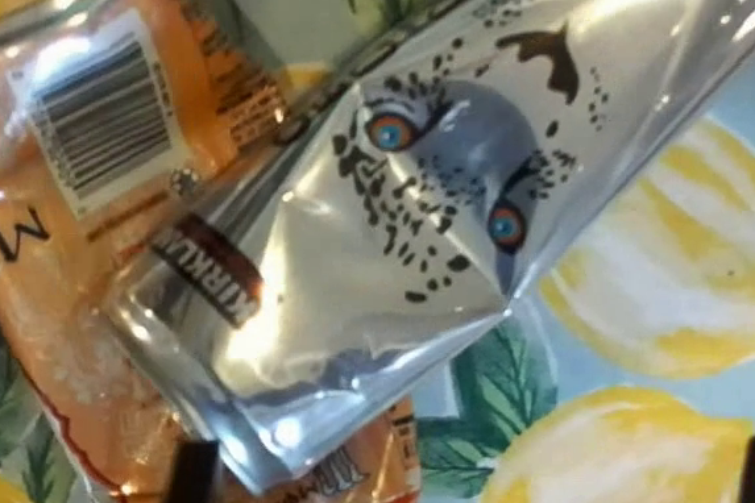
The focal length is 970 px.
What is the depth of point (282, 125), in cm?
19.2
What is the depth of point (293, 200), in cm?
18.4
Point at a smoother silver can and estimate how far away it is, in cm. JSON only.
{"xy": [355, 257], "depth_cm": 18.4}
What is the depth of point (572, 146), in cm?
19.0
